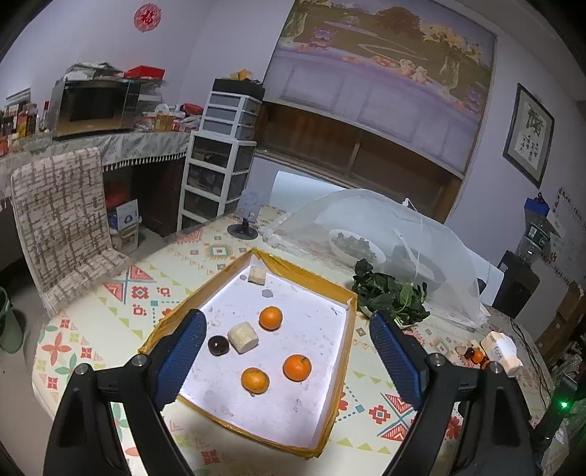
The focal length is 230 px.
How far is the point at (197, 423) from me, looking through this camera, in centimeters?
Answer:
roughly 17.1 centimeters
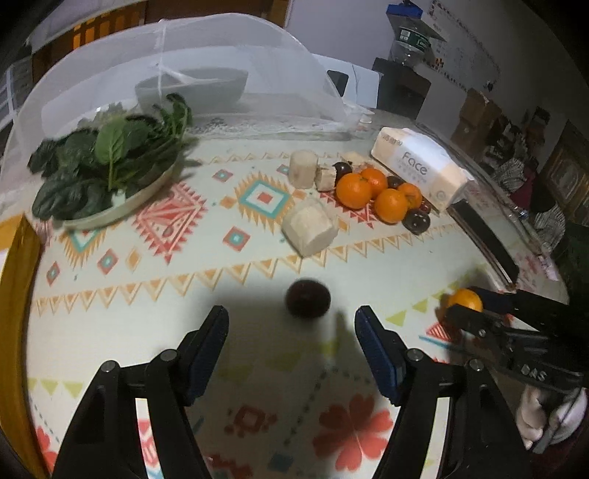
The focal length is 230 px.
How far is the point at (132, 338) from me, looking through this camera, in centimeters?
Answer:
roughly 11.2 centimeters
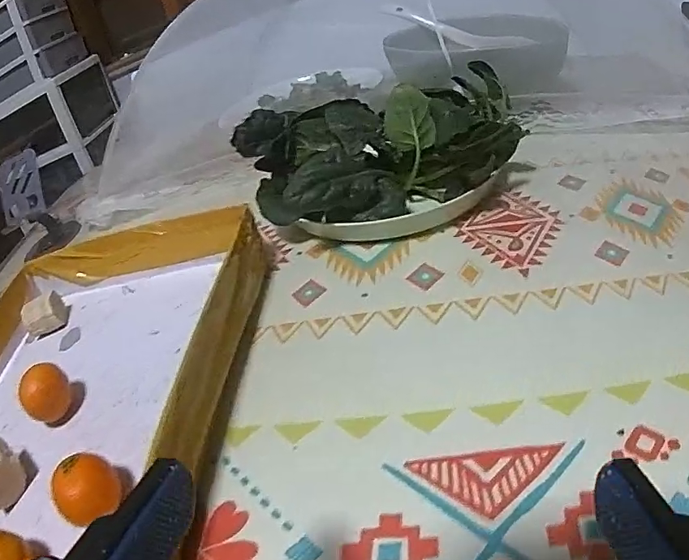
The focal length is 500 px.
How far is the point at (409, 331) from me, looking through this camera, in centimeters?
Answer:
roughly 25.6 centimeters
